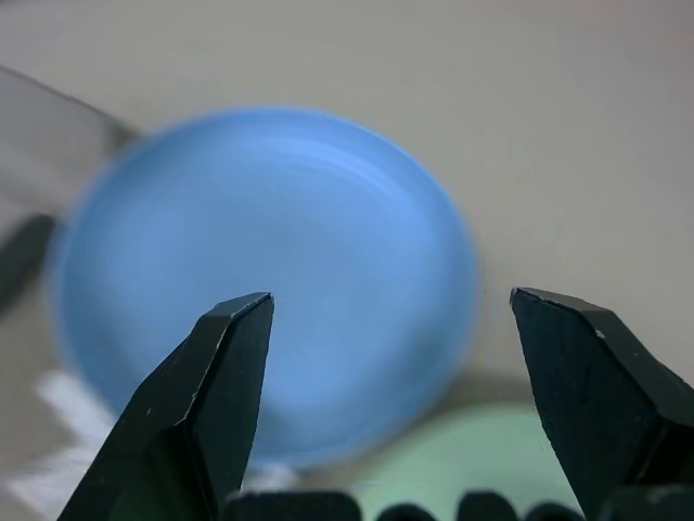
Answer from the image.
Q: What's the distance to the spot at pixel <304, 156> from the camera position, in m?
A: 0.255
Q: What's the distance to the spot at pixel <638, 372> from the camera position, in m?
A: 0.065
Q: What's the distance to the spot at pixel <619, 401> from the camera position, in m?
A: 0.066
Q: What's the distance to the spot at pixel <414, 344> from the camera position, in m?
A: 0.208
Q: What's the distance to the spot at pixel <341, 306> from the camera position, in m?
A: 0.214
